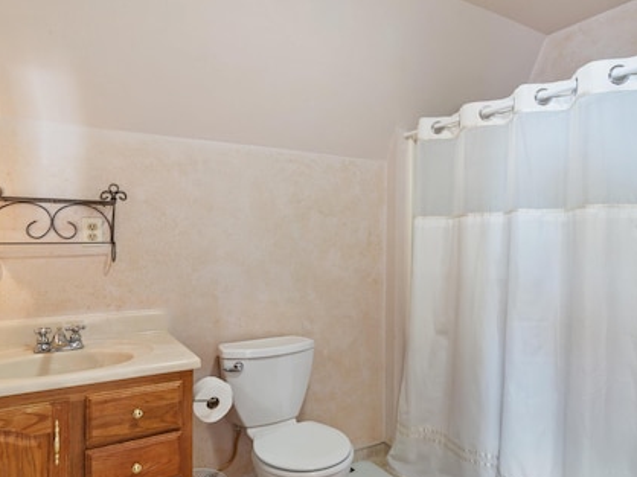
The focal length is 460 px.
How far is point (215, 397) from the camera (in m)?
1.891
